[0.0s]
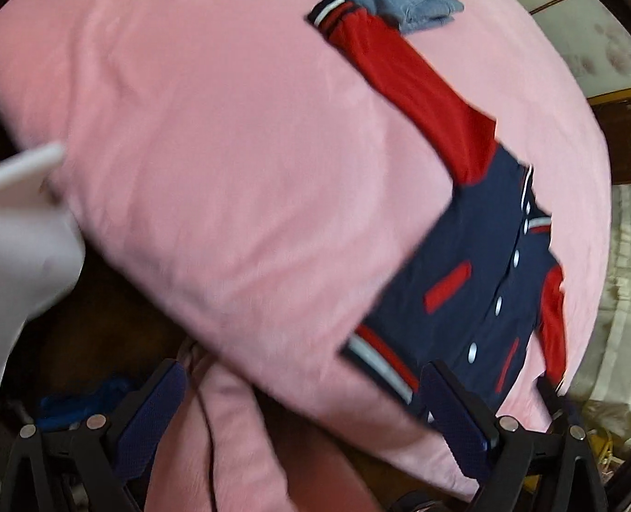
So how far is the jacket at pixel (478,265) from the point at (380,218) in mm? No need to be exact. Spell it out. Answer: one hundred fifty-three millimetres
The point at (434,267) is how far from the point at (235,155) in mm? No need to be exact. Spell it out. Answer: two hundred twenty-three millimetres
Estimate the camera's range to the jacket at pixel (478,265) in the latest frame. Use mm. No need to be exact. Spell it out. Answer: three hundred fourteen millimetres
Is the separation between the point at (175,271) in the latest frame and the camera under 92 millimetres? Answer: no
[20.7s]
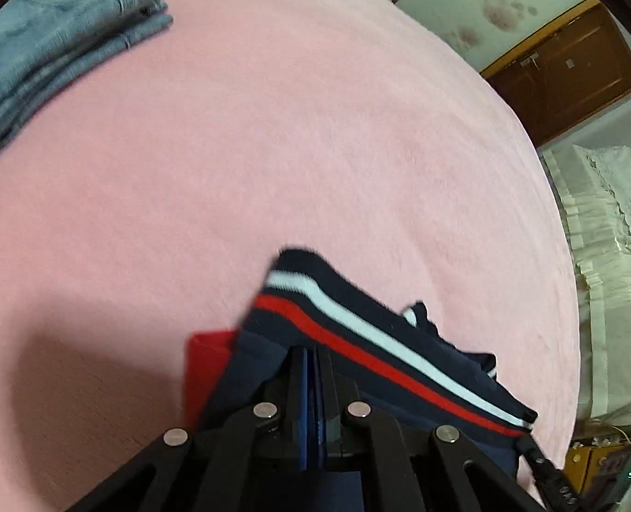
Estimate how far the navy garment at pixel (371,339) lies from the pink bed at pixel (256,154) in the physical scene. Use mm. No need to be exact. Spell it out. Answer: one hundred eighteen millimetres
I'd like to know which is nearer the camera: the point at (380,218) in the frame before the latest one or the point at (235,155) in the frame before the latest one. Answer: the point at (235,155) in the frame before the latest one
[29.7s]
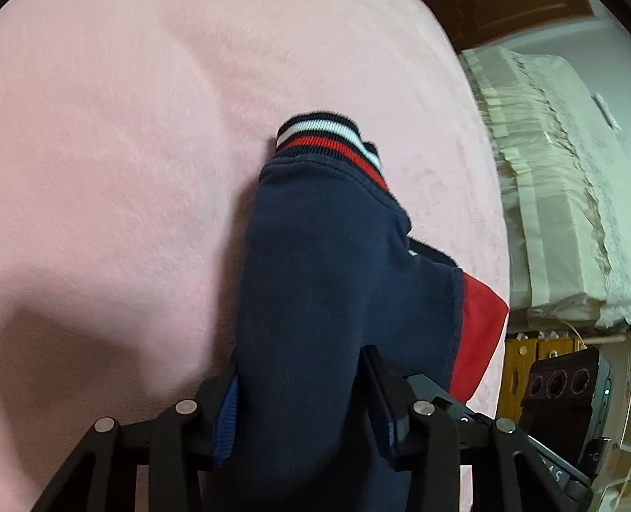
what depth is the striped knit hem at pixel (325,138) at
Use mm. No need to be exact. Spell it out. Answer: one hundred thirty-eight millimetres
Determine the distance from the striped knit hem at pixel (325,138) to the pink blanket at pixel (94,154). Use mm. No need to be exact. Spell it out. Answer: one hundred thirteen millimetres
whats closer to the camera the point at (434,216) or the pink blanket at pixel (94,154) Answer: the pink blanket at pixel (94,154)
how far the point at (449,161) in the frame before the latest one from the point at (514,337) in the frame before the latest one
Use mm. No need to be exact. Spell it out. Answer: two hundred two millimetres
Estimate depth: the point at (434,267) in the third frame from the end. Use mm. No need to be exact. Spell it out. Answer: two hundred eighty-three millimetres
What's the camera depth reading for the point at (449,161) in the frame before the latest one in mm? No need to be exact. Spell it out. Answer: two hundred eighty-three millimetres
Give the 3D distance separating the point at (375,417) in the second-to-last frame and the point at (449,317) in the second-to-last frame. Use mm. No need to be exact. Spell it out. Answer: one hundred forty millimetres
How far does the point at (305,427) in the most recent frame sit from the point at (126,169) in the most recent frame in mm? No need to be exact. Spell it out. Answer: one hundred thirty-two millimetres
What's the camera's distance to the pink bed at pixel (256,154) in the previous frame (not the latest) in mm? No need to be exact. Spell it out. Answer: one hundred fifty millimetres
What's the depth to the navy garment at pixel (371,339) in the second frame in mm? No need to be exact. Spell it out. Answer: one hundred thirty-nine millimetres
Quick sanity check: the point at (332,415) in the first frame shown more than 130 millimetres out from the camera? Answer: yes
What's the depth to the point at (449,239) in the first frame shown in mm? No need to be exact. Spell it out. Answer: two hundred ninety-three millimetres
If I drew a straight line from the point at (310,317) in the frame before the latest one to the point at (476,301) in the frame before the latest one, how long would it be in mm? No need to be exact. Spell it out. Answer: one hundred sixty-three millimetres
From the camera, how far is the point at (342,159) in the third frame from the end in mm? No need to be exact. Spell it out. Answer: two hundred fifty-eight millimetres
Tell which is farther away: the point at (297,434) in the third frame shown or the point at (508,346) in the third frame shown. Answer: the point at (508,346) in the third frame shown
